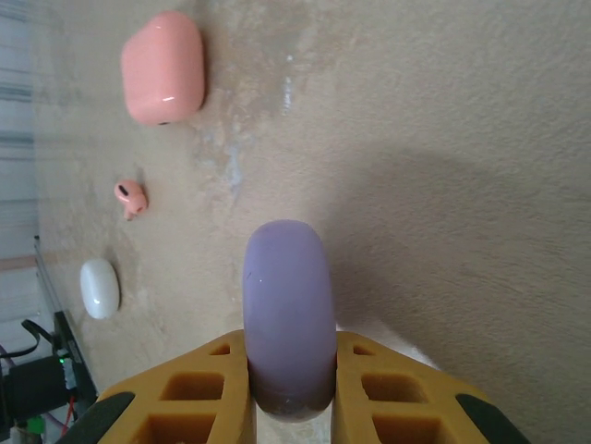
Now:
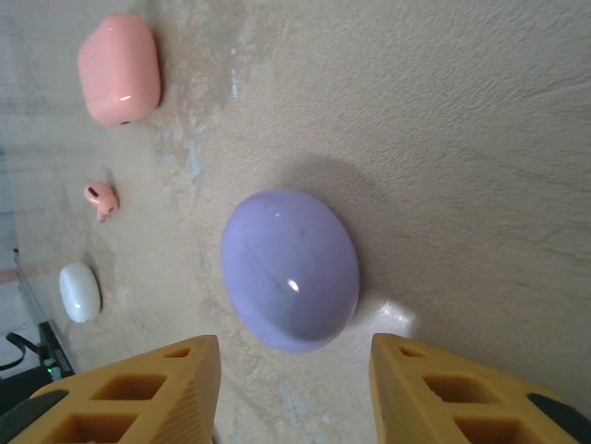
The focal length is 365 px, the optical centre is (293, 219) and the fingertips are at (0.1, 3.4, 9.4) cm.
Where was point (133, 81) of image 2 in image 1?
[178, 83]
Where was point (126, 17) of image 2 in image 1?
[176, 16]
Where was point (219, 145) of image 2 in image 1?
[264, 155]
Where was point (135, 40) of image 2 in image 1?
[183, 40]
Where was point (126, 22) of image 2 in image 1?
[175, 21]
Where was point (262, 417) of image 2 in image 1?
out of view
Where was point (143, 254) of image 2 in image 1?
[169, 258]
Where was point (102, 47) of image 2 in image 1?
[148, 46]
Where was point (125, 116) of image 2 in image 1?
[165, 116]
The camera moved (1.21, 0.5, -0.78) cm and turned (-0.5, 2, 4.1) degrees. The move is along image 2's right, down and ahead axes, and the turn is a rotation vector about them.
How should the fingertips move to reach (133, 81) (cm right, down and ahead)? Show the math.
Same point in image 1: (178, 83)
Lens distortion: small
With the camera's turn undone = (178, 83) rotated by (0.5, -2, -4.1) degrees = (154, 87)
Shift in x = 154 − 133 = 21 px
Pixels from centre = 154 − 293 = -139 px
Depth = (focal length × move right − pixels from centre × move ahead) / shift = (365 × 1.21 − (-139) × (-0.78)) / 21 = (441.65 − 108.42) / 21 = 333.23 / 21 = 15.9 cm
Right of the camera = (x − centre x) × depth / focal length = (133 − 293) × 15.9 / 365 = -7.0 cm
Down from the camera = (y − centre y) × depth / focal length = (81 − 219) × 15.9 / 365 = -6.0 cm
Offset = (right, down, depth) − fingertips = (-7.0, -6.0, 15.9) − (0.1, 3.4, 9.4) = (-7.1, -9.4, 6.5) cm
Is that point where the fingertips would close? no
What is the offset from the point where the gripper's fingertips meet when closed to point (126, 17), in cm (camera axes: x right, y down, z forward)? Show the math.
Same point in image 1: (176, 16)
Lens distortion: small
With the camera's turn undone = (176, 16) rotated by (0.5, -2, -4.1) degrees = (147, 19)
Shift in x = 147 − 126 = 21 px
Pixels from centre = 147 − 293 = -146 px
Depth = (focal length × move right − pixels from centre × move ahead) / shift = (365 × 1.21 − (-146) × (-0.78)) / 21 = (441.65 − 113.88) / 21 = 327.77 / 21 = 15.6 cm
Right of the camera ≈ -7.2 cm
Down from the camera ≈ -8.8 cm
Offset = (right, down, depth) − fingertips = (-7.2, -8.8, 15.6) − (0.1, 3.4, 9.4) = (-7.3, -12.2, 6.2) cm
Is that point where the fingertips would close? no
